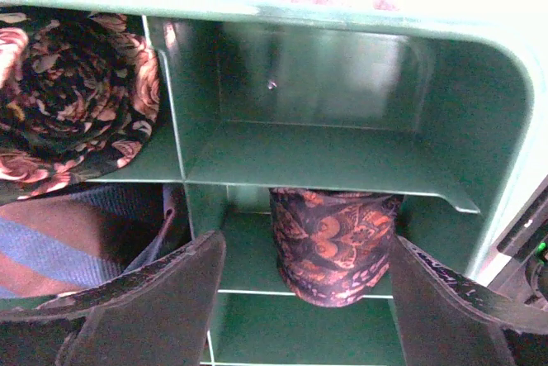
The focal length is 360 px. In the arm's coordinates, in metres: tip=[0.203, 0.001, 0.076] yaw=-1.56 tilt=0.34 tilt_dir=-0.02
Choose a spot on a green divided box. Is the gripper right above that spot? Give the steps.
Green divided box: pixel (379, 105)
Going straight down, the gripper lands at: (306, 242)
Offset right in the picture ≈ 0.037 m
Offset up in the picture ≈ 0.037 m
Picture right, in the arm's axes = (cos(yaw), sin(yaw)) = (cos(-1.56), sin(-1.56)) = (0.011, -1.000)
Picture up, in the arm's axes = (-sin(yaw), cos(yaw)) = (1.000, 0.011)
Move = offset right · picture right + offset up · picture up = 0.037 · (0.011, -1.000) + 0.037 · (1.000, 0.011) = (0.037, -0.037) m
Target = tip + move = (0.203, 0.001) + (0.037, -0.037) = (0.240, -0.036) m
Length of the move = √(0.037² + (-0.037)²) = 0.052 m
Lined up (within 0.02 m)? 0.052 ≥ 0.02, so no
